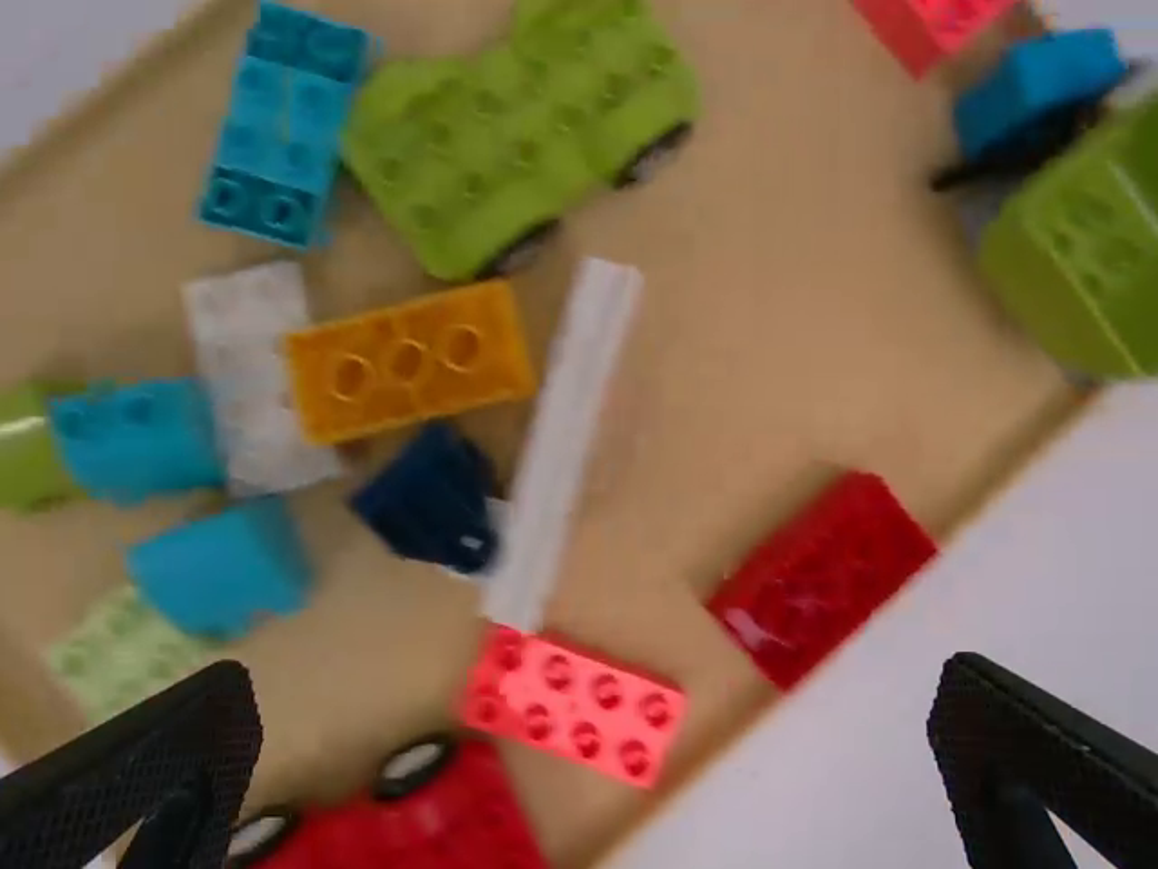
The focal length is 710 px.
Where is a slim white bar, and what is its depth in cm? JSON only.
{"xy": [563, 444], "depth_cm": 18.3}
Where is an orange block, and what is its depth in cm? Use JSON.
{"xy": [413, 362], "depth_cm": 19.7}
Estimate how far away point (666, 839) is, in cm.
23.2
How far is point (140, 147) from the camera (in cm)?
21.0
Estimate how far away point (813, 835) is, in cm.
23.7
